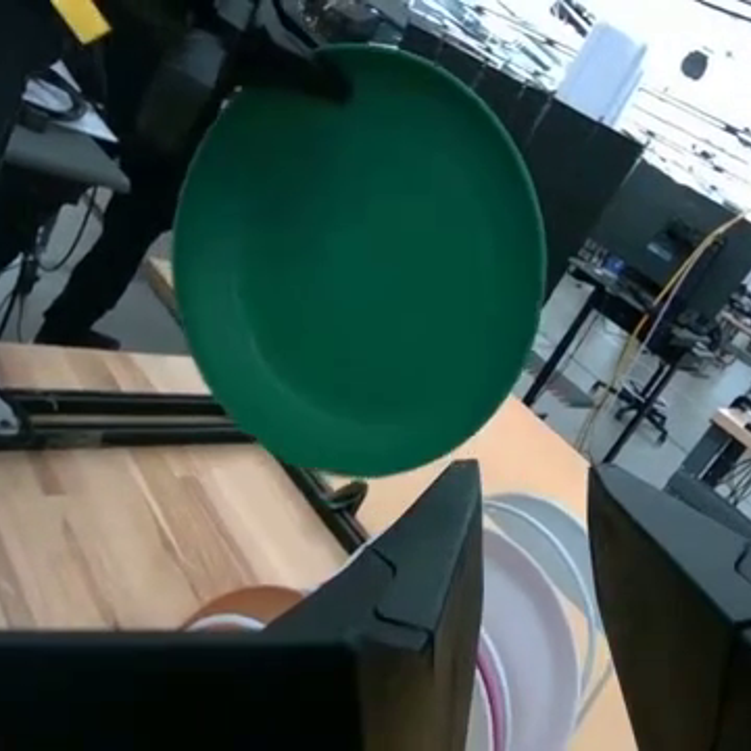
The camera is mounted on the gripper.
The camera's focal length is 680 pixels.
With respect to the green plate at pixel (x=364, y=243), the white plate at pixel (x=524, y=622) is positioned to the right in the frame.
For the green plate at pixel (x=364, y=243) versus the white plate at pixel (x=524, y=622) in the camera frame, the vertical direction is up.
